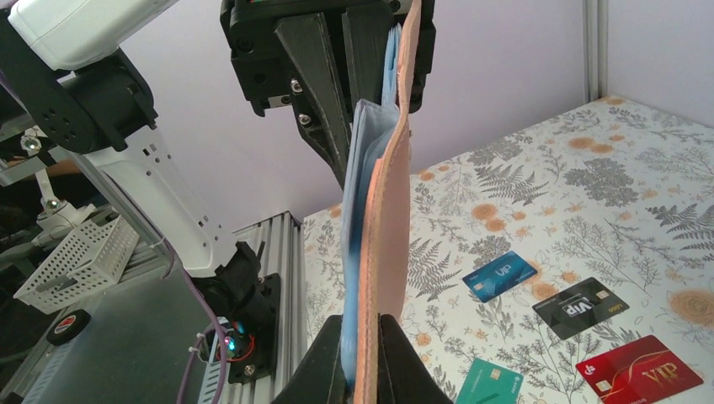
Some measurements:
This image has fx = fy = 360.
Estimate the physical length of the blue card at pixel x=507, y=271 from the picture. Measure in cm. A rough figure will do.

8

If I'm looking through this camera, how far away is the white basket, in cm? A rough figure will do.

81

Which lies at a shorter distance from the camera: the black card at pixel x=586, y=303 or the blue card at pixel x=507, y=271?

black card

With the gripper opened to 10 centimeters, will the black card at pixel x=586, y=303 fit between the fingers? (Y/N)

Y

